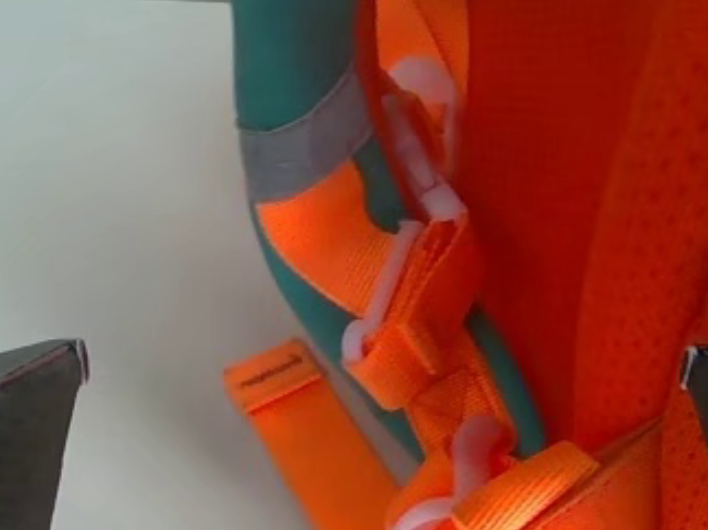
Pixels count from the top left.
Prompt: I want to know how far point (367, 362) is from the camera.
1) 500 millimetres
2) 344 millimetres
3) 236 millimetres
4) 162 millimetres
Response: 4

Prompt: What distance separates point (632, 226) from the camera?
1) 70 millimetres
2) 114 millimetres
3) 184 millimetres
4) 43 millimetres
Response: 2

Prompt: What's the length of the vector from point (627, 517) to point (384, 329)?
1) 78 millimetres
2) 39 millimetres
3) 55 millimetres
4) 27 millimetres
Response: 3

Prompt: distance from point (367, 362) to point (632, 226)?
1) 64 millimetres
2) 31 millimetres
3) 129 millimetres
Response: 1

